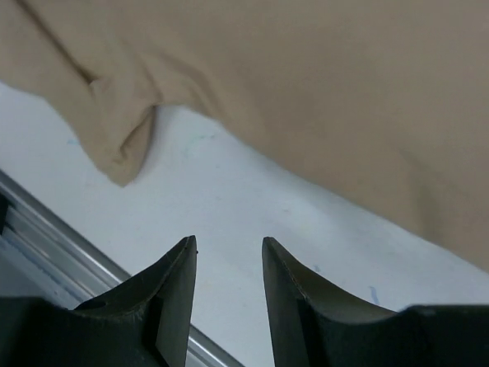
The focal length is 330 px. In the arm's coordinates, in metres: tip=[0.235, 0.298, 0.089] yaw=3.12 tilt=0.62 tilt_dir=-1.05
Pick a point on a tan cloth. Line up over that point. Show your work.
Tan cloth: at (363, 94)
Going straight down, the gripper lands at: (270, 192)
Error right in the image ≈ 0.051 m
Error up in the image ≈ 0.063 m
Image right, in the arm's axes = (cos(yaw), sin(yaw)) = (cos(3.12), sin(3.12)) = (-1.000, 0.022)
Image up, in the arm's axes = (-sin(yaw), cos(yaw)) = (-0.022, -1.000)
Move = error right × image right + error up × image up = 0.051 × (-1.000, 0.022) + 0.063 × (-0.022, -1.000) = (-0.052, -0.062) m
Target = tip + move = (0.235, 0.298) + (-0.052, -0.062) = (0.183, 0.236) m
Length of the move = √((-0.052)² + (-0.062)²) = 0.081 m
Lined up before moving (within 0.02 m)? 0.081 ≥ 0.02, so no
